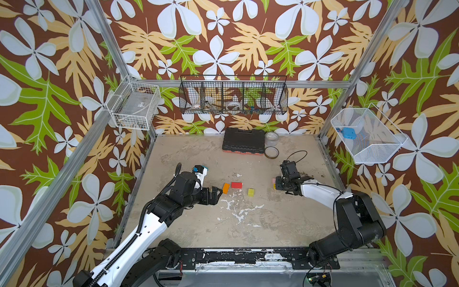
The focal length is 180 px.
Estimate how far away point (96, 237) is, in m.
0.72
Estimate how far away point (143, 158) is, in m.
1.14
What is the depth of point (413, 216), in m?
0.63
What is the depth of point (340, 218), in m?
0.48
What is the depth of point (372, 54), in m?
0.82
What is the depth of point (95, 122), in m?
0.71
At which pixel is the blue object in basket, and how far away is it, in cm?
(348, 132), 87.3 cm
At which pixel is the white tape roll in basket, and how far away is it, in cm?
(231, 105), 100.2 cm
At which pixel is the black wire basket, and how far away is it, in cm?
(208, 94), 99.1 cm
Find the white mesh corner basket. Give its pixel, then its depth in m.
(369, 138), 0.831 m
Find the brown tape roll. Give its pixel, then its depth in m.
(270, 152), 1.120 m
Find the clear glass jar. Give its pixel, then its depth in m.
(271, 138), 1.202 m
